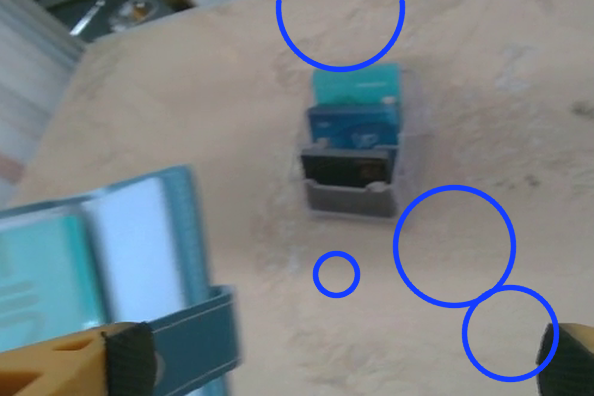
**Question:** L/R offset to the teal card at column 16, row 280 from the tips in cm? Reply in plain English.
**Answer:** 13.0cm left, roughly.

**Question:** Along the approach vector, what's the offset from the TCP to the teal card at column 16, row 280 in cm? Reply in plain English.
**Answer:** 7.5cm along the approach axis.

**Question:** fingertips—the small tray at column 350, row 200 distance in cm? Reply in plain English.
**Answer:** 31.2cm from the fingertips.

